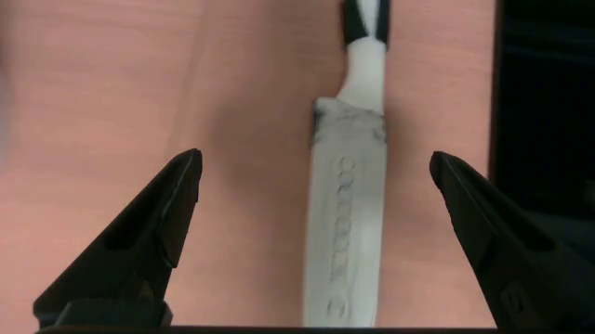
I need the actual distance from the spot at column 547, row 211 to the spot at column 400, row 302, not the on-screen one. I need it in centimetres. 11.5
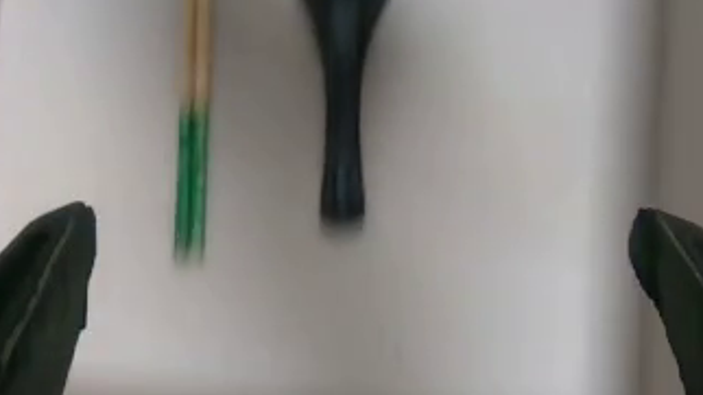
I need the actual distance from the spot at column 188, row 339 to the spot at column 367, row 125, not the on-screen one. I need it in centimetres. 14.1
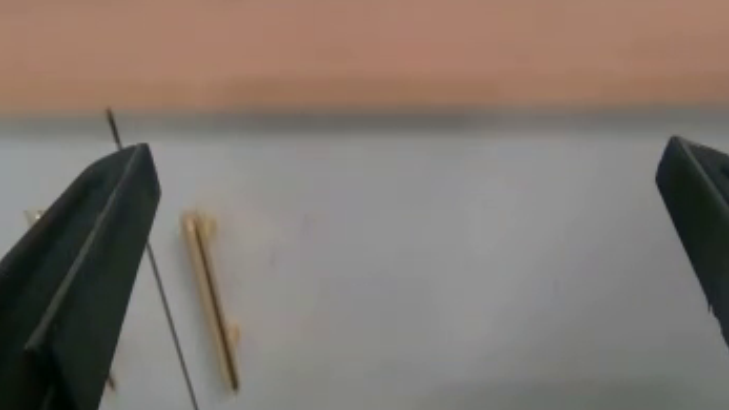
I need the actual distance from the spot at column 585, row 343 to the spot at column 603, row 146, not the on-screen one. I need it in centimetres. 15.9
